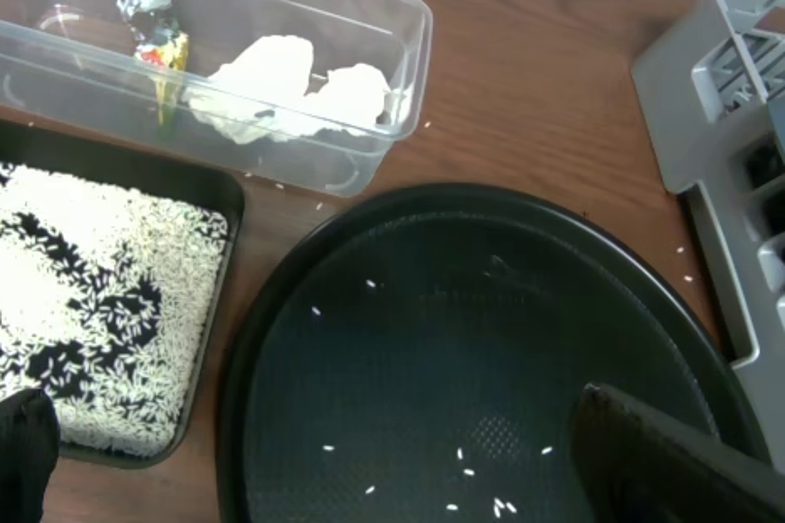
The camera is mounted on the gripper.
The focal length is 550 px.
How far left or right should I steer the arm to line up with the black tray near (440, 357)? Use a full sentence.
Answer:
I need to move sideways to line up with the black tray near (440, 357), and the move is 8.5 cm right.
Along the gripper's pointing direction, how far is the fingertip plane from the black tray near (440, 357)? Use a full sentence.
Answer:
The forward distance from the fingertips along the approach axis to the black tray near (440, 357) is 22.1 cm.
